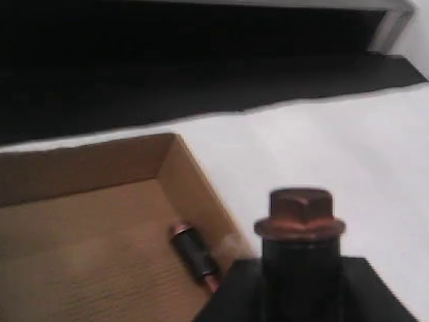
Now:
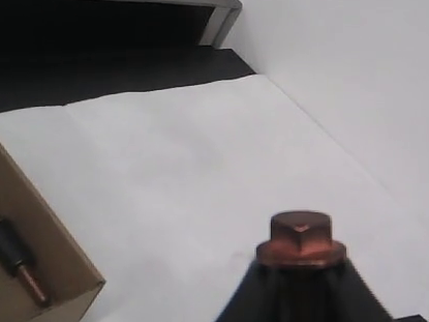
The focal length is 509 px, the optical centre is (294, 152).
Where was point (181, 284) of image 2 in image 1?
hidden
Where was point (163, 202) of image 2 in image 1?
hidden
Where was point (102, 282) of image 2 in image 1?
hidden
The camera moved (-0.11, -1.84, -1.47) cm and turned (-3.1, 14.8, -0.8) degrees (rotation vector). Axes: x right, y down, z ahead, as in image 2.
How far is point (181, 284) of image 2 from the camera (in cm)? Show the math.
Same point in image 1: hidden, so can't triangulate
Depth ≈ 42.3 cm
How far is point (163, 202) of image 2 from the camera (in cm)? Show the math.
Same point in image 1: hidden, so can't triangulate
Depth ≈ 47.6 cm
